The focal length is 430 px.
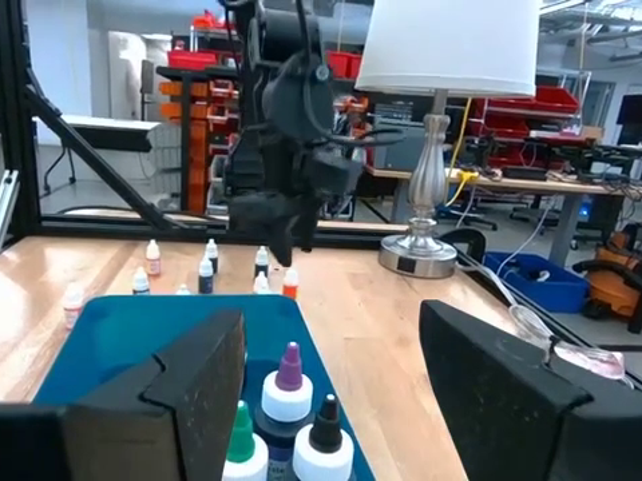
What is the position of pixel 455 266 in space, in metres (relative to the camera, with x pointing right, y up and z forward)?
(0.217, -0.042, 0.724)

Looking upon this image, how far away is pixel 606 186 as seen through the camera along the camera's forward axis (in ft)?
8.41

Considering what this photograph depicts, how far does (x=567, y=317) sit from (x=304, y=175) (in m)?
2.63

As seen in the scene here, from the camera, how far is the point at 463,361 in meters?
0.09

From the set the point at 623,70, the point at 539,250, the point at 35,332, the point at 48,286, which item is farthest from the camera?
the point at 623,70

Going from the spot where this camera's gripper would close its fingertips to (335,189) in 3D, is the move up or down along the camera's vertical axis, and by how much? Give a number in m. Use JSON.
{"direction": "up", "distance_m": 0.074}

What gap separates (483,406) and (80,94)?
5120mm

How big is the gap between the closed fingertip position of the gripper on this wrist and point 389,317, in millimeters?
459

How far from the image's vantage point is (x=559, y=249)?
3022mm

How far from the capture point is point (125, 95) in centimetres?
438.4

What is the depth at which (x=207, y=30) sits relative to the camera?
3.09m

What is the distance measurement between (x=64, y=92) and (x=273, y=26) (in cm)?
475.6

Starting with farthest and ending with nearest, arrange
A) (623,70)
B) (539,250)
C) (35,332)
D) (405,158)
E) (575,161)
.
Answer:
(623,70) > (539,250) > (575,161) > (405,158) > (35,332)

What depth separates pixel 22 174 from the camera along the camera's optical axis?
0.66 m

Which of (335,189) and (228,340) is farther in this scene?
(335,189)

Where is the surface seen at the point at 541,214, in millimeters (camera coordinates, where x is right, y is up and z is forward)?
(1853, 222, 3797)

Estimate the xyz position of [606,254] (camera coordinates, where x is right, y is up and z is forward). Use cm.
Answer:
(165.0, -8.1, 262.1)

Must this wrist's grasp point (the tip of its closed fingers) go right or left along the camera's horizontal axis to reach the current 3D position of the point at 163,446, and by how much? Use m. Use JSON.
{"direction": "left", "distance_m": 0.022}

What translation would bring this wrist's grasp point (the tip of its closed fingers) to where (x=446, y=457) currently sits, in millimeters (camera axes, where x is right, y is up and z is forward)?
(91, -146, 224)

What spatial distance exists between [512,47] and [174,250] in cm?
56.6

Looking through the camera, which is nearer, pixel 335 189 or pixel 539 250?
pixel 335 189

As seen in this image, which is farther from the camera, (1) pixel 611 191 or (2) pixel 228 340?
(1) pixel 611 191

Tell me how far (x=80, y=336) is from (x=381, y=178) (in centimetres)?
220.8

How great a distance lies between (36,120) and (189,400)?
2.683ft

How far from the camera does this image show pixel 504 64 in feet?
1.85

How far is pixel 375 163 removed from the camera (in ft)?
7.51

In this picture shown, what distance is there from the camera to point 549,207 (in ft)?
12.20
